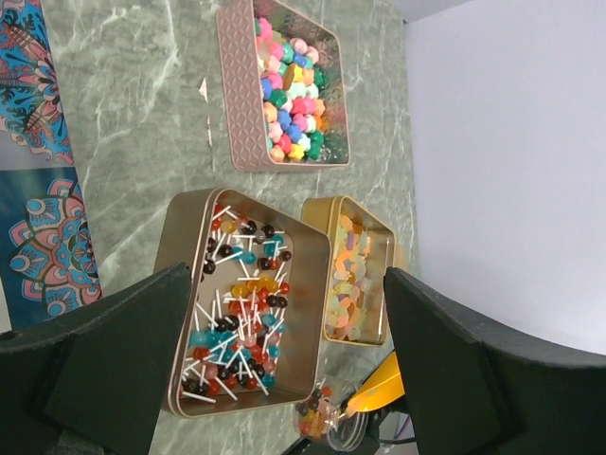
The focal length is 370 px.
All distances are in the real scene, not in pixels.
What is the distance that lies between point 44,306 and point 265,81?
0.994 ft

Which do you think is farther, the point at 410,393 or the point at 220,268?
the point at 220,268

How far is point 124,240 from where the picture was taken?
29.5 cm

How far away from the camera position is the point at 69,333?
7.7 cm

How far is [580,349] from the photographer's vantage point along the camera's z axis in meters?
0.744

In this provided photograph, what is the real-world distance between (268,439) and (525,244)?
659mm

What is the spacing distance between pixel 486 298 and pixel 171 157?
30.28 inches

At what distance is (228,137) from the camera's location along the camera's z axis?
0.389 meters

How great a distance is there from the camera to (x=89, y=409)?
7.9cm

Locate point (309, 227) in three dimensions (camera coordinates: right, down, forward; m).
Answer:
(0.008, -0.003, 0.403)

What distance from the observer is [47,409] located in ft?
0.217

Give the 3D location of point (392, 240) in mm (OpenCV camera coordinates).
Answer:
(148, 17, 606)

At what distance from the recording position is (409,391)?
0.114m

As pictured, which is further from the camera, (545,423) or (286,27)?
(286,27)

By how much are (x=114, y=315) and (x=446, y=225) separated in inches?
34.24

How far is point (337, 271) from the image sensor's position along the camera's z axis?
53.1 centimetres

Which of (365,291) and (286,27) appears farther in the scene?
(365,291)

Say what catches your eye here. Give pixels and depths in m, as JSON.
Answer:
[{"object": "pink tin", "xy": [238, 105], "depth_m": 0.376}]
